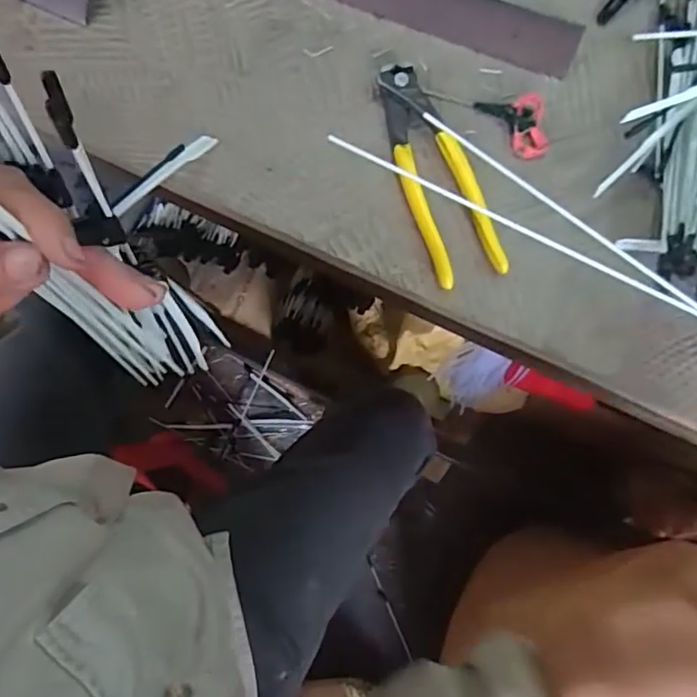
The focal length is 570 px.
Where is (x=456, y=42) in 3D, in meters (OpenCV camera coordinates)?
(0.080, -0.230, 0.437)

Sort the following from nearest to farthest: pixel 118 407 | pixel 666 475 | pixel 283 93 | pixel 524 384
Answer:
pixel 283 93, pixel 524 384, pixel 666 475, pixel 118 407

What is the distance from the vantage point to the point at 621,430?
107.4 centimetres

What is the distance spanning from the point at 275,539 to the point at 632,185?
17.43 inches

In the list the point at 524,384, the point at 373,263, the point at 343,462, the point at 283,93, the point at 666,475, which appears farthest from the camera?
the point at 666,475

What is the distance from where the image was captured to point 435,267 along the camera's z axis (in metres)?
0.377

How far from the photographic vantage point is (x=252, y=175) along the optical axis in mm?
392

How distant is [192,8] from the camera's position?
43.0 cm

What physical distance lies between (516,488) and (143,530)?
2.952 ft

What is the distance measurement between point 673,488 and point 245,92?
96.4 cm

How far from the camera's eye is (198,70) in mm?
416

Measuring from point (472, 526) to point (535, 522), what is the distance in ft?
0.405

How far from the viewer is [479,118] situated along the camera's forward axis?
0.421m

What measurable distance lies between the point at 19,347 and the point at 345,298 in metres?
0.545

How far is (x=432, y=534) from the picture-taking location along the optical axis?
1195mm

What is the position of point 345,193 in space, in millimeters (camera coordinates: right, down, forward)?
(-3, -106, 394)

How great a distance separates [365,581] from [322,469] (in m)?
0.597

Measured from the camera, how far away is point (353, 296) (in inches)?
37.91

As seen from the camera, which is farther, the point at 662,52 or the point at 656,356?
the point at 662,52

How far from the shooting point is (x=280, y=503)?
58.7cm

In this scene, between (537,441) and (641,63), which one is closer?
(641,63)

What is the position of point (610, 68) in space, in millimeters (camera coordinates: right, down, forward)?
(198, -212, 446)

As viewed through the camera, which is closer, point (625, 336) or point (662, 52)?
point (625, 336)
